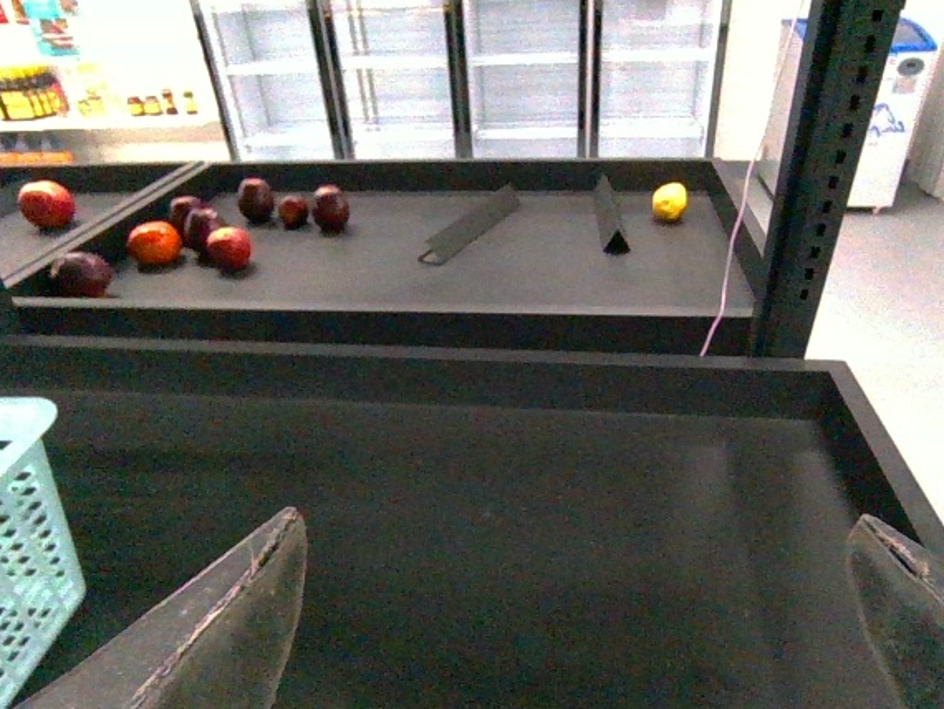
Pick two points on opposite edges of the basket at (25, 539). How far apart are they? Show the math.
True span ≈ 21.0 cm
Opposite edges: (38, 398), (38, 661)
Apparent span = 661 − 398 = 263 px
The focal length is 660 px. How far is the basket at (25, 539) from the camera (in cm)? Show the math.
Distance from the camera = focal length × true span ÷ apparent span = 660 × 21.0 ÷ 263 = 52.7 cm
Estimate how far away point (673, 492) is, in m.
0.691
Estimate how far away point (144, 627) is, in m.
0.071
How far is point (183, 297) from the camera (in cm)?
109.4
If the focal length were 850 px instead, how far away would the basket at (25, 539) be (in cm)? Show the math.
Distance from the camera = focal length × true span ÷ apparent span = 850 × 21.0 ÷ 263 = 67.9 cm
